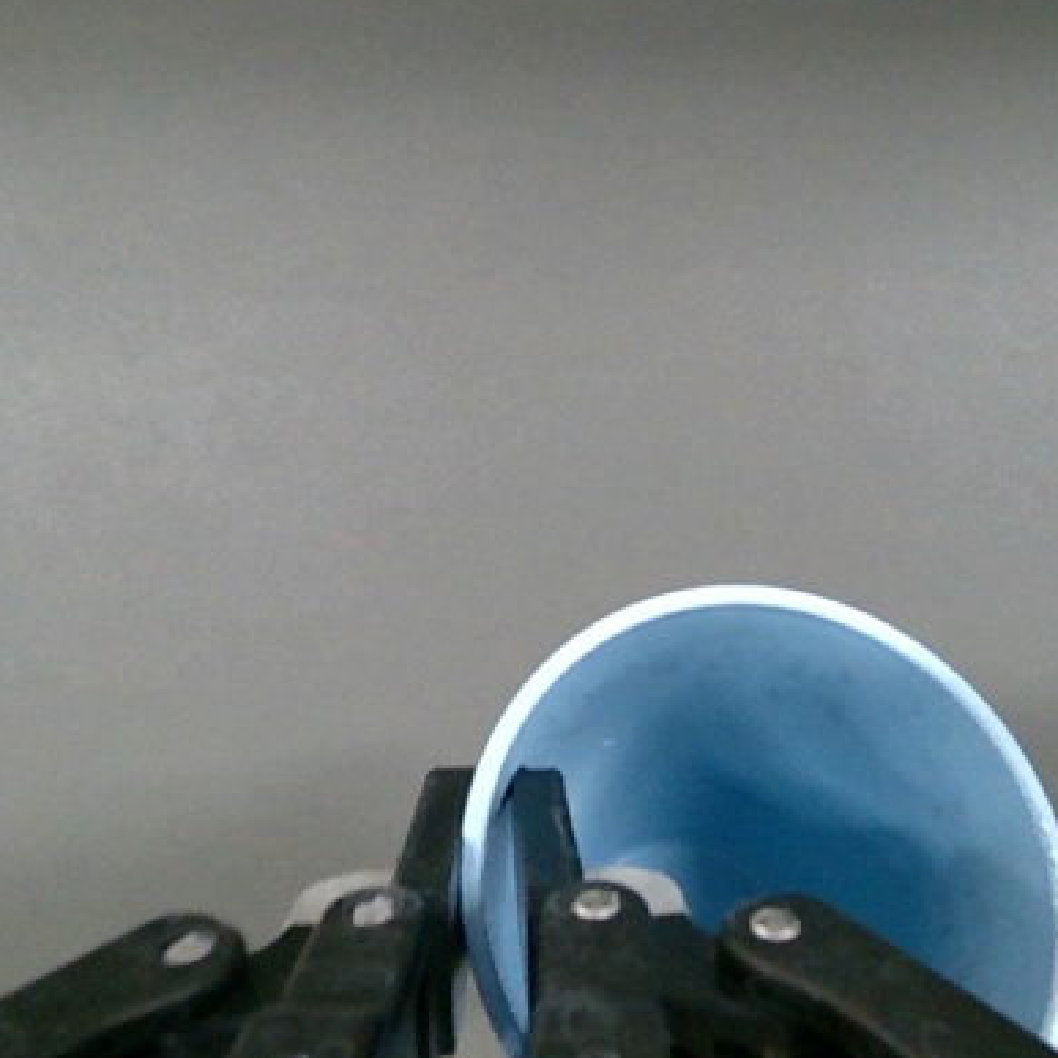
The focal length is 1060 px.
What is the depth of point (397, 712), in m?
0.36
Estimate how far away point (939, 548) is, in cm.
36.7
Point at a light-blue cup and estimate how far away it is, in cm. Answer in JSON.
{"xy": [753, 739], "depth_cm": 18.2}
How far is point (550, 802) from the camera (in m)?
0.15
